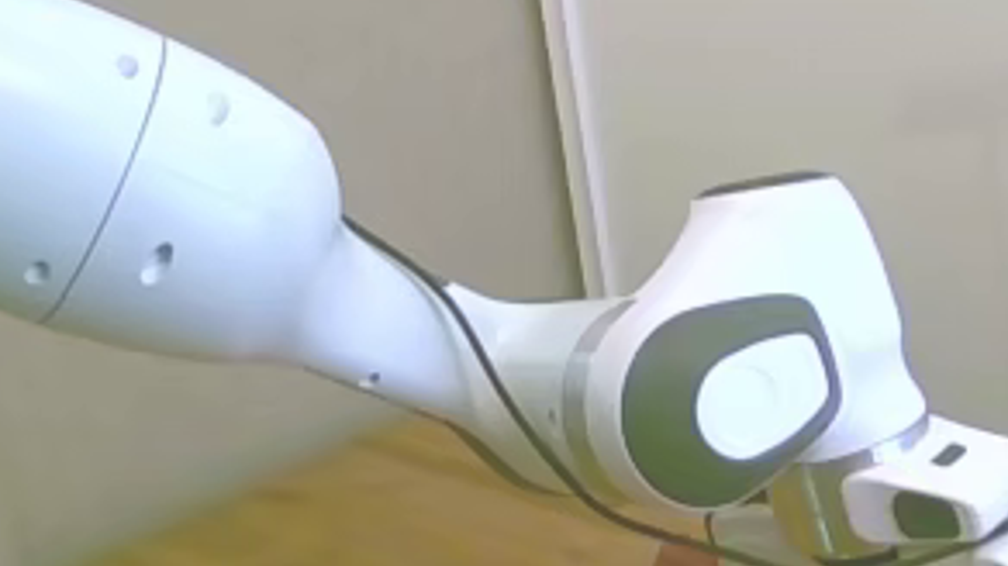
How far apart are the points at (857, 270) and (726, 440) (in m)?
0.11
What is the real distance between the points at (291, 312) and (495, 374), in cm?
16.7
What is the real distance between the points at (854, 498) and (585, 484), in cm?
12.3
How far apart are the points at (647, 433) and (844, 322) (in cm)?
11.5
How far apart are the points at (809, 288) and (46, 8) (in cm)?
33.0
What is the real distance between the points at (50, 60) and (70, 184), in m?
0.04
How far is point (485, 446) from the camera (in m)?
0.67
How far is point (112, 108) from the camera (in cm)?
44.0
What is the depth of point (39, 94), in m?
0.43
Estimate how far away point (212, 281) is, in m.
0.46
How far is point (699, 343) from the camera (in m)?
0.57
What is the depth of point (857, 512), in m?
0.63
